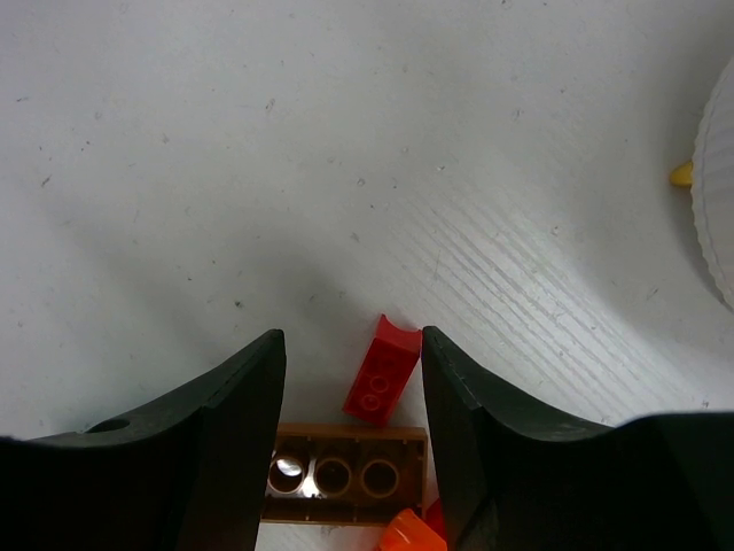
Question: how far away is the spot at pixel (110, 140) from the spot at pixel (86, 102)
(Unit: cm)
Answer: 1.7cm.

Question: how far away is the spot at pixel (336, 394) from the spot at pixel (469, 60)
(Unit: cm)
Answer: 13.0cm.

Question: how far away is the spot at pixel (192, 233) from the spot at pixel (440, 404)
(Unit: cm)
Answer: 11.1cm.

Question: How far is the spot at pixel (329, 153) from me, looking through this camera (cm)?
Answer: 16.4cm.

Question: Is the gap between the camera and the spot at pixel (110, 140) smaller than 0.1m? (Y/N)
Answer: N.

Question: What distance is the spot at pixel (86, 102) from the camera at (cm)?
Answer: 16.5cm.

